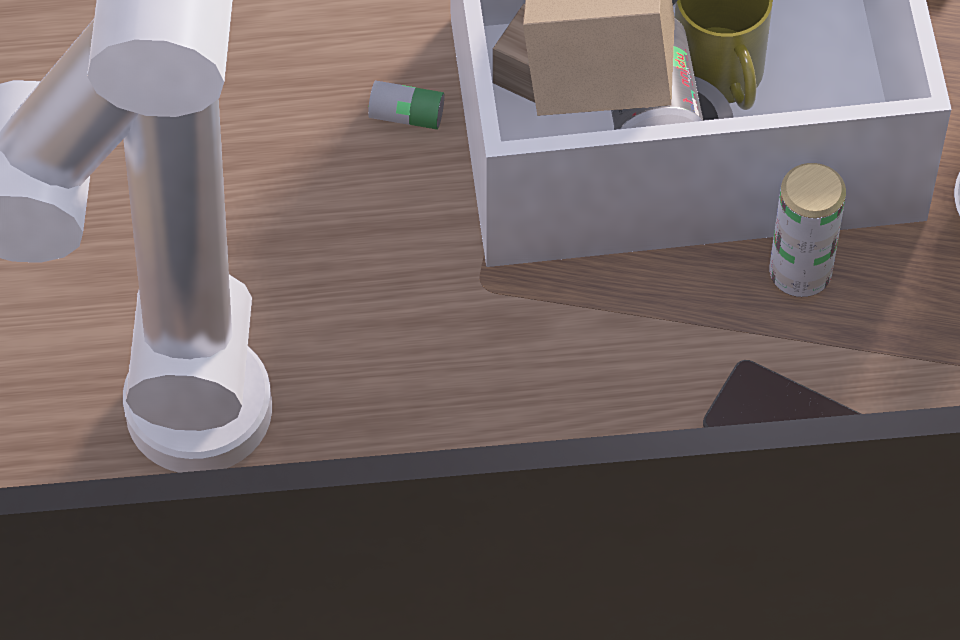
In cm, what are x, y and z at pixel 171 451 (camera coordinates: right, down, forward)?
(-25.0, 10.7, 264.9)

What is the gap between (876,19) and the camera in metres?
2.857

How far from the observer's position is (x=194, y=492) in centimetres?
214.8

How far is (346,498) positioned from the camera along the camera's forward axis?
2.167m

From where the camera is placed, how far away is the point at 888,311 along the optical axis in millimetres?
2752

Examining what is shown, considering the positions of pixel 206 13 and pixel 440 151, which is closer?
pixel 206 13

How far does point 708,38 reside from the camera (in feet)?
9.099

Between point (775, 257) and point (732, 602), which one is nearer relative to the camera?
point (732, 602)

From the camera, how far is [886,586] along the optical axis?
236.7cm

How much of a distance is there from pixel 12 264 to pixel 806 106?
701mm

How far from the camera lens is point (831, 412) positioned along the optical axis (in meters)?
2.694

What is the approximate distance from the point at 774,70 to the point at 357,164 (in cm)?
37.7

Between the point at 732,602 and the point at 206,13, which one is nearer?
the point at 206,13

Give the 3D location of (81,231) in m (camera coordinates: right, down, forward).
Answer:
(-0.288, -0.064, 2.365)

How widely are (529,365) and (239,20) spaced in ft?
1.428

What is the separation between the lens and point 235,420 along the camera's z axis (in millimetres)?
2661

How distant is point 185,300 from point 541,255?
15.81 inches

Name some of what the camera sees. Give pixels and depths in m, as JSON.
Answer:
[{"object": "battery", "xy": [406, 105], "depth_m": 2.823}, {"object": "box", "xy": [599, 54], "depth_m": 2.628}]
